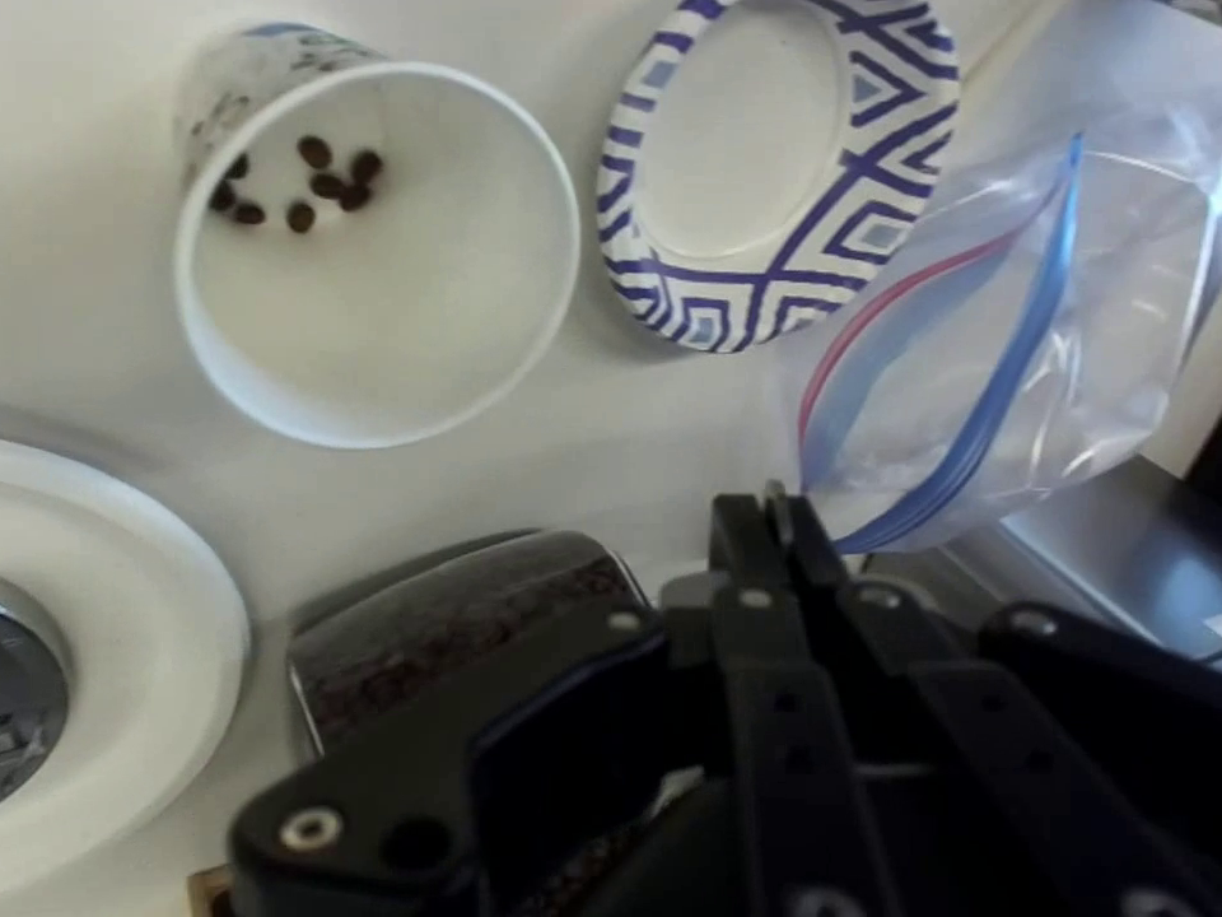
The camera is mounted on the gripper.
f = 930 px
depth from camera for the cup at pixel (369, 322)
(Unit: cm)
26.1 cm.
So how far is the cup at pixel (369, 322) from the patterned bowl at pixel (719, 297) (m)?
0.163 m.
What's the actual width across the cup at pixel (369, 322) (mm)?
86 mm.
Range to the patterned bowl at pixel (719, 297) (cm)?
37.5 cm.
